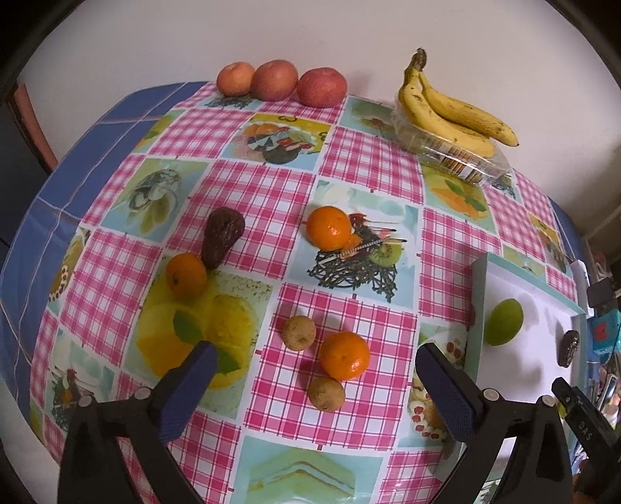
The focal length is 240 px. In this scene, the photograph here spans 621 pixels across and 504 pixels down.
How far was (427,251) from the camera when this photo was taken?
22.6 centimetres

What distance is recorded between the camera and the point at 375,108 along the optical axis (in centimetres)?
33.5

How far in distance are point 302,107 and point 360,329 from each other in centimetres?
33.9

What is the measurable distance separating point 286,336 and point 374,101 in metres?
0.423

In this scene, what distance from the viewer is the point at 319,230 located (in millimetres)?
191

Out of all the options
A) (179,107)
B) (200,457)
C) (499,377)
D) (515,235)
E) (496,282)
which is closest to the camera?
(200,457)

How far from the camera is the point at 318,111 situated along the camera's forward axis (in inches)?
12.27

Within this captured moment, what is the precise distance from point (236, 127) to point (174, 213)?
151 millimetres

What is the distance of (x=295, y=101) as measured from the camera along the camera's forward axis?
32.4 cm

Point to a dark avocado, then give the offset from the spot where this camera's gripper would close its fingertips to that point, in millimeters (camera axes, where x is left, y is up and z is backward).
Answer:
[222, 237], offset (74, 64, -52)

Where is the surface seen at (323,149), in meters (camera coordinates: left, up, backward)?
(-0.011, 0.151, -0.263)

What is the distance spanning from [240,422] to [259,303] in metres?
0.098

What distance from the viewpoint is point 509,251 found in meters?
0.235

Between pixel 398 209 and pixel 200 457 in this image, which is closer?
pixel 200 457

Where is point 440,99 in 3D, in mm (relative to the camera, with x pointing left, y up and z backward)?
(-170, 234, -225)

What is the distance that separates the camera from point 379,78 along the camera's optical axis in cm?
30.7

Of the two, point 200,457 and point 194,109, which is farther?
point 194,109

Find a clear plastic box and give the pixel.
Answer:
(454, 154)

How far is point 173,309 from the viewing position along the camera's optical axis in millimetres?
177
